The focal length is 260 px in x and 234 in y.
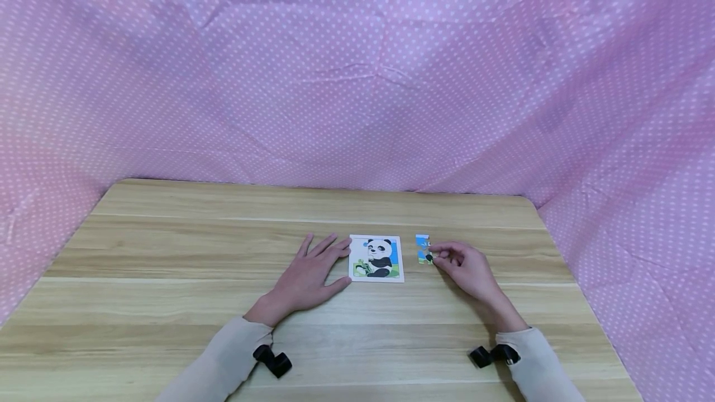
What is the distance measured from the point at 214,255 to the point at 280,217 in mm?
147

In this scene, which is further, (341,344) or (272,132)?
(272,132)

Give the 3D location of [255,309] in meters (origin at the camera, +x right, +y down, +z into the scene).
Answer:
(-0.163, 0.185, 0.399)

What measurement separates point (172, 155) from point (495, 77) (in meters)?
0.63

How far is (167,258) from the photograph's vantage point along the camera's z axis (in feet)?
1.59

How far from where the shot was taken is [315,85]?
0.41 m

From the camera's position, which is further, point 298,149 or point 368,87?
point 298,149

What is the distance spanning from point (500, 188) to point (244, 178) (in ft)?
2.05

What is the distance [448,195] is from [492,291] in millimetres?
292

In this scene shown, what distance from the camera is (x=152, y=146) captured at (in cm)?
52.7

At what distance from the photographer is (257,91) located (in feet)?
1.41

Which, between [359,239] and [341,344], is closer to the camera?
[341,344]

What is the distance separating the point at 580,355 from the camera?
455mm

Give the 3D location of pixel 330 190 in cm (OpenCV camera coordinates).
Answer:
(-7.6, -3.1, 64.0)

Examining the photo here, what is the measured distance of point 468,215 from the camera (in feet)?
2.02

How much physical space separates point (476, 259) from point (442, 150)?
0.25 m

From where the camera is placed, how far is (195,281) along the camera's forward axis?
46.6 cm

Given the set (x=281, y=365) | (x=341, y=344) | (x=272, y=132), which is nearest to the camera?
(x=281, y=365)

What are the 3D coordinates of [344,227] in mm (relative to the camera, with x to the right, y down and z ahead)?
(-36, 62, 561)

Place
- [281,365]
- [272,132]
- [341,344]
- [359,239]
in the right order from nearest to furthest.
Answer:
[281,365] < [341,344] < [272,132] < [359,239]

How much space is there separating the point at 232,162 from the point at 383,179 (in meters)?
0.34

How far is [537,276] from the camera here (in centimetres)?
54.2

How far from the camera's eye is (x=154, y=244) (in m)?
0.49
